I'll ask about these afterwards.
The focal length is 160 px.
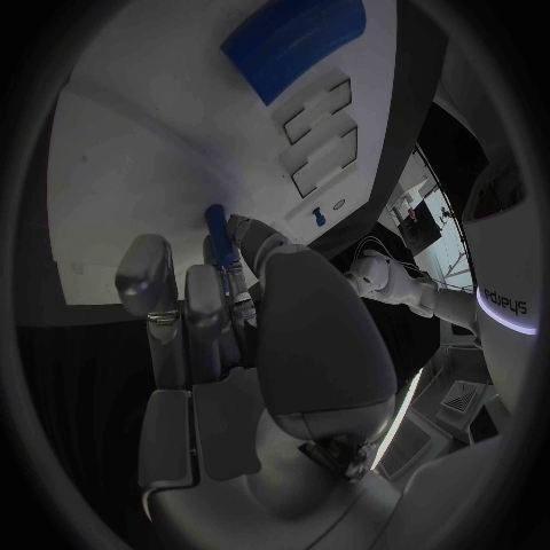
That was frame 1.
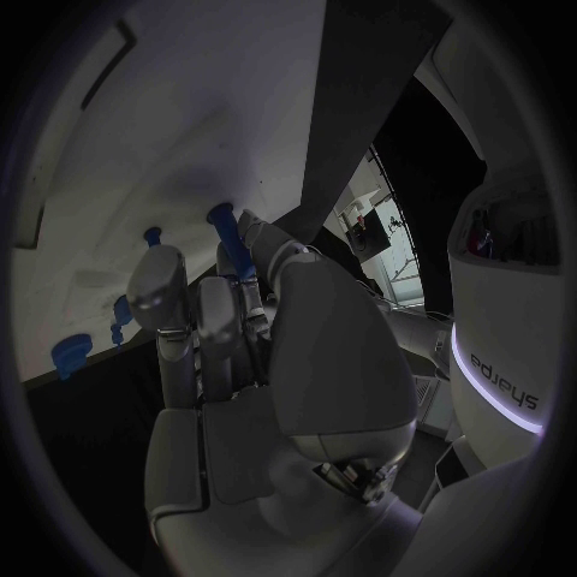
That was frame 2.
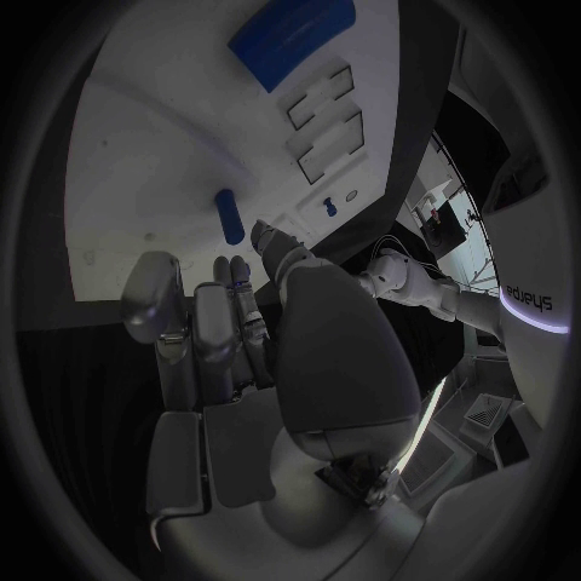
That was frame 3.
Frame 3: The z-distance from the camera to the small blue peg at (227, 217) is 114 mm.
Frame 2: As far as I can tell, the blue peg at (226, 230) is 111 mm from the camera.
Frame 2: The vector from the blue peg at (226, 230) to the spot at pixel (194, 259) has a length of 59 mm.
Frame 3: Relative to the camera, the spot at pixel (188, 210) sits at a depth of 119 mm.
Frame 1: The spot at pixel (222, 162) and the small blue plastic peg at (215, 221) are 36 mm apart.
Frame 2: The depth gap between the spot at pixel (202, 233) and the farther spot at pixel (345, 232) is 1331 mm.
